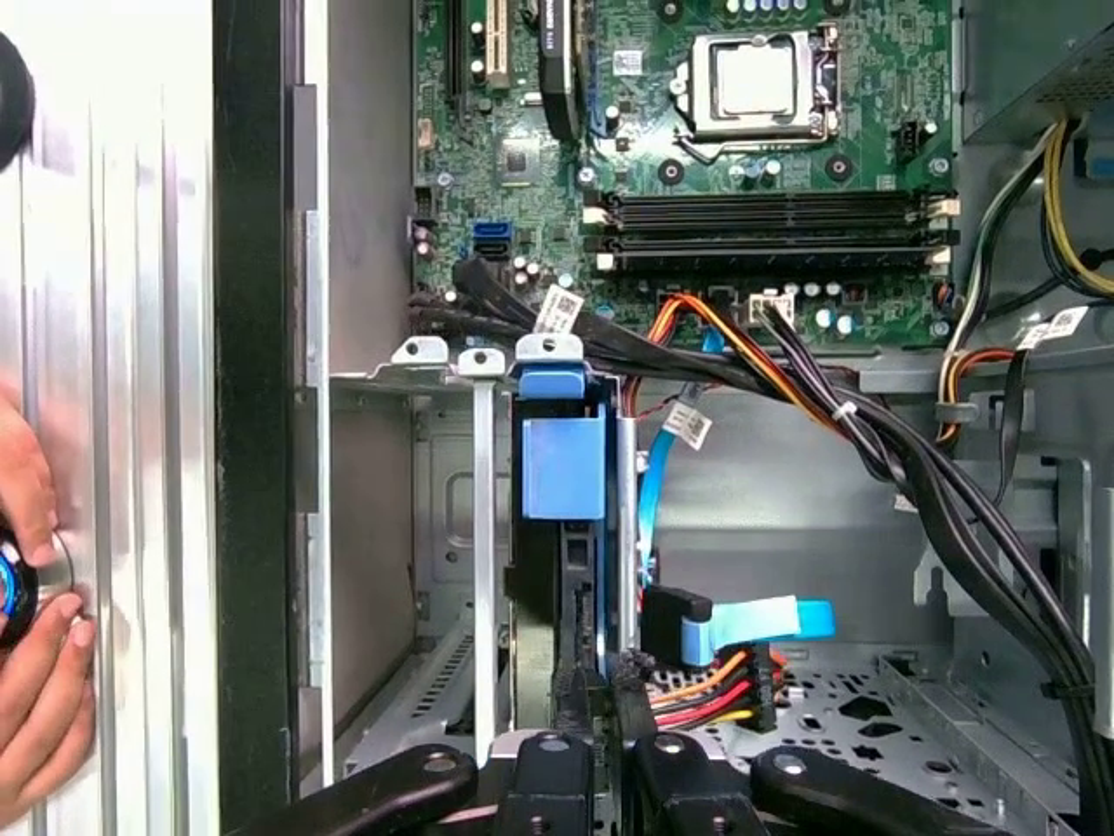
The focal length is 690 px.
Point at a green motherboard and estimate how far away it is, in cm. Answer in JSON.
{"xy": [489, 157], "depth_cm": 32.0}
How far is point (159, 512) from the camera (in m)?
0.36
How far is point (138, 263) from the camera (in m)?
0.35
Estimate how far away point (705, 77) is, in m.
0.31
